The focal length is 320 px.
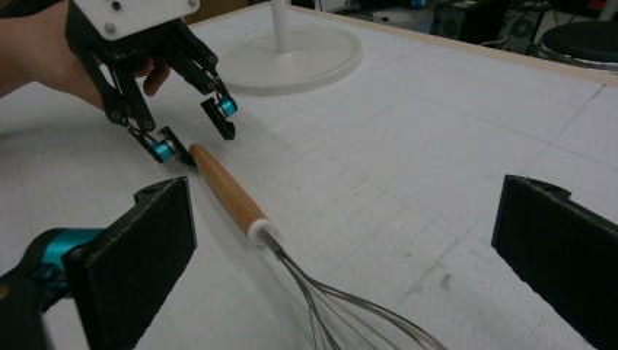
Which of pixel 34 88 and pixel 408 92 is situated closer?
pixel 408 92

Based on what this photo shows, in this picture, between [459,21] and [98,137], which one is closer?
[98,137]

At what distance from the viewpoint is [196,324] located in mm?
172

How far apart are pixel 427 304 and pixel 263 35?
1.472 ft

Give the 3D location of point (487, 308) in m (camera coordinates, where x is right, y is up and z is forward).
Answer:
(0.092, -0.069, 0.162)

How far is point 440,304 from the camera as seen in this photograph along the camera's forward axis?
6.56 inches

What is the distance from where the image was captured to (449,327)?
0.517ft

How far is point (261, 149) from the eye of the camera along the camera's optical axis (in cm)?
28.5

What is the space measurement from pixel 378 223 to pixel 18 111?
46.8 centimetres

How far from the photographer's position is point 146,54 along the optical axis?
25.1cm

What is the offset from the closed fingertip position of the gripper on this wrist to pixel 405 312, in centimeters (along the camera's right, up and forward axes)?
(4.2, -6.6, 5.3)

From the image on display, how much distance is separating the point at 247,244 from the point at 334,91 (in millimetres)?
212

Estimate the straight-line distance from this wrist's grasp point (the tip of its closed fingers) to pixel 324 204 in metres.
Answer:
0.12

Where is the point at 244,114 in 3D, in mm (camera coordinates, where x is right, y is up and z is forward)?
(-68, 63, 335)

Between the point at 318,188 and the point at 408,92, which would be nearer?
the point at 318,188

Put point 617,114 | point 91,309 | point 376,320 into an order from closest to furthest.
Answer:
point 91,309, point 376,320, point 617,114

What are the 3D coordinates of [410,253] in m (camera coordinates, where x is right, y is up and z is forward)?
(0.061, -0.047, 0.191)

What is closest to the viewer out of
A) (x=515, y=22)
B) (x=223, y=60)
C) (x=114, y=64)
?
(x=114, y=64)

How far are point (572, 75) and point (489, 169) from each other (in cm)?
19.2

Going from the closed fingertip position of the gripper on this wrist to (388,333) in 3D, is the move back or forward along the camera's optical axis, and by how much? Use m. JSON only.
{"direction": "forward", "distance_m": 0.046}

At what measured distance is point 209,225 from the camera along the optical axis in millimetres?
224

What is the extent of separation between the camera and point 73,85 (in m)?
0.25

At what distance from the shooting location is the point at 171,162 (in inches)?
11.15

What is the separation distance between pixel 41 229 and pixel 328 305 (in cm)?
22.4

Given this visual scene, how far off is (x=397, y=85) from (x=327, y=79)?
0.08 metres

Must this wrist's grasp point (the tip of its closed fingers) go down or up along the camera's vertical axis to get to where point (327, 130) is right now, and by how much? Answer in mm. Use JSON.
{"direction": "up", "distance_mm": 48}

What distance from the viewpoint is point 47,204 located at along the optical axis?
0.26 meters
